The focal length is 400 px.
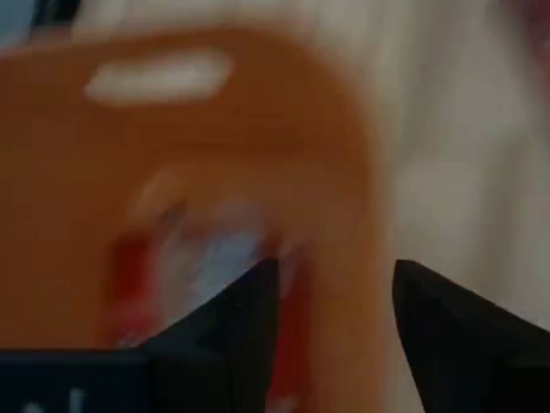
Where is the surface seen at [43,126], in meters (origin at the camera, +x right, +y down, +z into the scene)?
(-0.105, -0.037, 0.188)

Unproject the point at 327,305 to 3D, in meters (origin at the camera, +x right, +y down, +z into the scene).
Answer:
(0.030, 0.054, 0.215)

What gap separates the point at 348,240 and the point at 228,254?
6.9 centimetres

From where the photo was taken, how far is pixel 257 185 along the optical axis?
0.23 meters

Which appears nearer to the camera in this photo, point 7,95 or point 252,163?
point 7,95

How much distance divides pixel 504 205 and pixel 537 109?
0.06 m

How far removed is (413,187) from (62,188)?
186 millimetres

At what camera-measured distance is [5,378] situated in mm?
35

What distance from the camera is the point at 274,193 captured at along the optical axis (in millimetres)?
229

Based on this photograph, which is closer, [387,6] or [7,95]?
[7,95]

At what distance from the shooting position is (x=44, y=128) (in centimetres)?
18.9

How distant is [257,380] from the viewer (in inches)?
3.01

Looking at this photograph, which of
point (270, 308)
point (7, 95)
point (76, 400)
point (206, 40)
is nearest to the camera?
point (76, 400)

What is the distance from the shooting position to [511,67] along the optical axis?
20.8cm

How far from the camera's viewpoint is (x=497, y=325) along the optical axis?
0.06 meters

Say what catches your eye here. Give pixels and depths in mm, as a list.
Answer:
- red packet (201, 273): 231 mm
- basket (62, 194): 211 mm

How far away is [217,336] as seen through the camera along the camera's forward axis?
0.208ft
